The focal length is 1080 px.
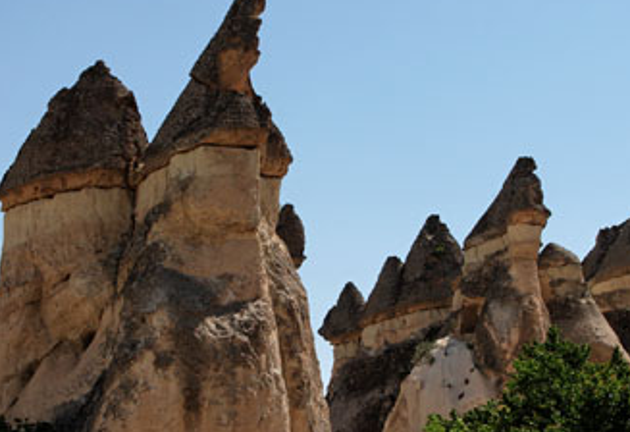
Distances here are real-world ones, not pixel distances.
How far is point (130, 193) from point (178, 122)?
7.56 ft

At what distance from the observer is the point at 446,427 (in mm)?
22587

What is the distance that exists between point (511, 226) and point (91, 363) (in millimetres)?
15308

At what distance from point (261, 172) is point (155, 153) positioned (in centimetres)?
275

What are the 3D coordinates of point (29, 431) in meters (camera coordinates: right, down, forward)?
(-5.01, 3.77, 18.77)

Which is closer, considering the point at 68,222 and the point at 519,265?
the point at 68,222

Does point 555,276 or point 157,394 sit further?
point 555,276

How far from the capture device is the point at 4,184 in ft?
72.4

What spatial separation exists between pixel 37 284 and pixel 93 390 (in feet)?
10.4

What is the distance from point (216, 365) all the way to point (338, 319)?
26.1m

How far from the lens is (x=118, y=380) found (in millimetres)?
18041

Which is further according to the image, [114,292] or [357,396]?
[357,396]

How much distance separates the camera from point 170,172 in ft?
65.3

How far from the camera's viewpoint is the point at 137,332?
60.5ft

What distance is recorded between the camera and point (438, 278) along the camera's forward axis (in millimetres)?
39478

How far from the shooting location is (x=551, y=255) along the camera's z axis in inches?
1378

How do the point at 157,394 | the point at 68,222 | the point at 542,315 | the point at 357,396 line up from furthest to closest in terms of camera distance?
the point at 357,396, the point at 542,315, the point at 68,222, the point at 157,394

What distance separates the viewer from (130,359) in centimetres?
1813

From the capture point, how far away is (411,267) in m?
40.5

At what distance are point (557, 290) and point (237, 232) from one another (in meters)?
17.2

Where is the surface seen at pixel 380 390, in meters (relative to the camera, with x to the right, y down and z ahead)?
(2.34, 6.21, 38.26)

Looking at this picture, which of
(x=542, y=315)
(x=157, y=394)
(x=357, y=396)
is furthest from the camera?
(x=357, y=396)

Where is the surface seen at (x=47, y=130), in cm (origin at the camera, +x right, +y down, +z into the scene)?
(-543, -173, 2206)
